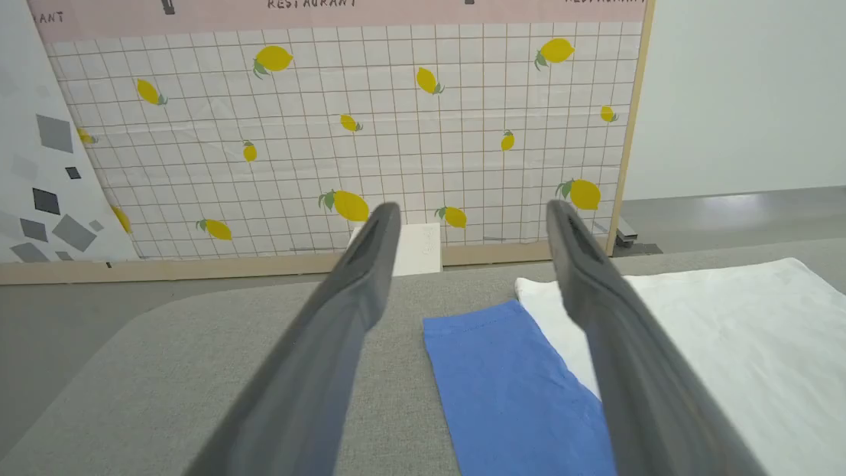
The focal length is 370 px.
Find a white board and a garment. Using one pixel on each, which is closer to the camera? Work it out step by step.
White board: at (799, 61), depth ≈ 101.0 cm
Garment: at (527, 427), depth ≈ 27.0 cm
Compare the depths: 27.0 < 101.0
Closer to the camera: garment
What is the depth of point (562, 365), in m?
0.315
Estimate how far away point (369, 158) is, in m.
0.878
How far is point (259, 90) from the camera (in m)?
0.792
